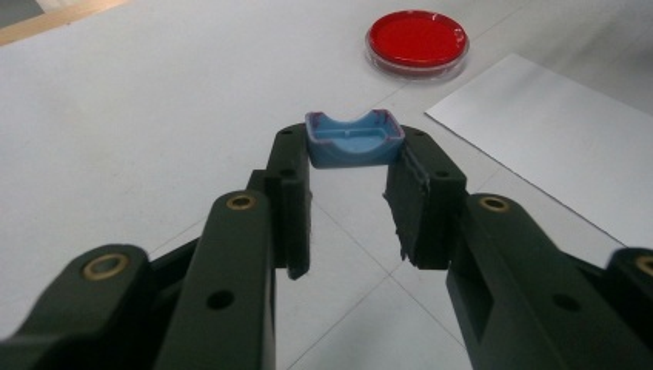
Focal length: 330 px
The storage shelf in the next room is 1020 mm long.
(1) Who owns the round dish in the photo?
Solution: The photo can't tell.
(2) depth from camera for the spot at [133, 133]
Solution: 0.230 m.
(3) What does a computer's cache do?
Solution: It keeps frequently used data close at hand so the computer can get to it faster.
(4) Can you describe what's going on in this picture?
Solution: A black gripper holds a small light-blue piece above a pale surface, with a shallow round dish of something red and a white sheet nearby.
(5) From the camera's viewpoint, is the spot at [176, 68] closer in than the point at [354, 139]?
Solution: No.
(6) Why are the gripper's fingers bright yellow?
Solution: They're not yellow; they're black.
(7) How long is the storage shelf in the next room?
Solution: The storage shelf is 1020 mm long.
